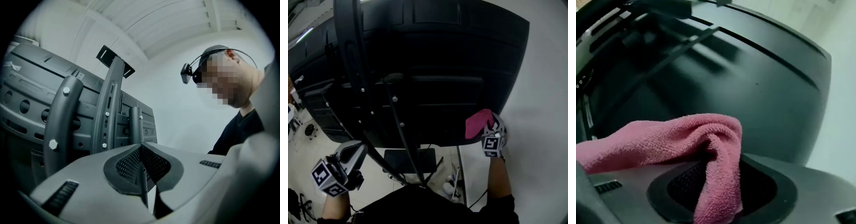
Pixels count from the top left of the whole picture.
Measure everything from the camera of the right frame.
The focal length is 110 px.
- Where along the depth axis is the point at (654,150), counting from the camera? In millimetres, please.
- 82 mm.
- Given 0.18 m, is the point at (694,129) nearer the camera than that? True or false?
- True.
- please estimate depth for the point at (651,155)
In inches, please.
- 3.2 in.
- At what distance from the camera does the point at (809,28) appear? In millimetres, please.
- 791 mm.
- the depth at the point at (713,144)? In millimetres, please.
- 89 mm.
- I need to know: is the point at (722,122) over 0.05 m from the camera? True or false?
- True.
